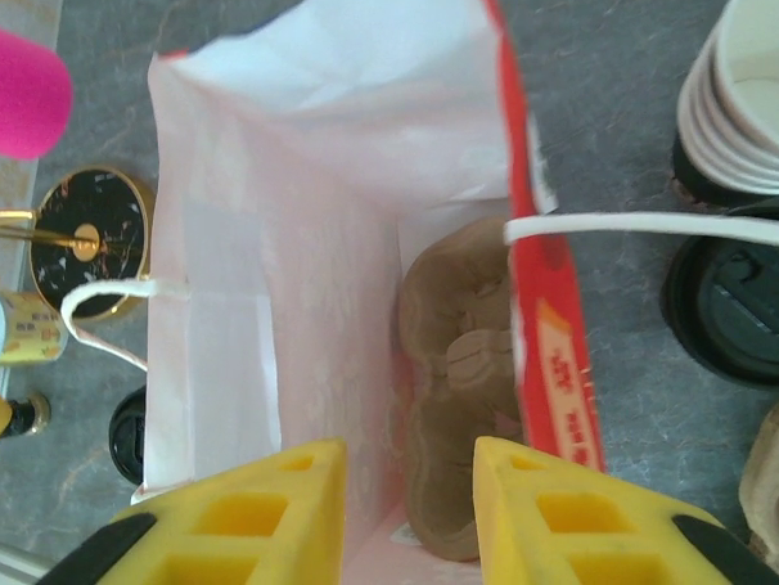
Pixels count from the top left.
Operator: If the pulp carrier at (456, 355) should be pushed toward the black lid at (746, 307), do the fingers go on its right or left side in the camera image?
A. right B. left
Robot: B
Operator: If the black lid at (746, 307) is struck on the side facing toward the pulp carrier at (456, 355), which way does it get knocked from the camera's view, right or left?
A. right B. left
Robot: A
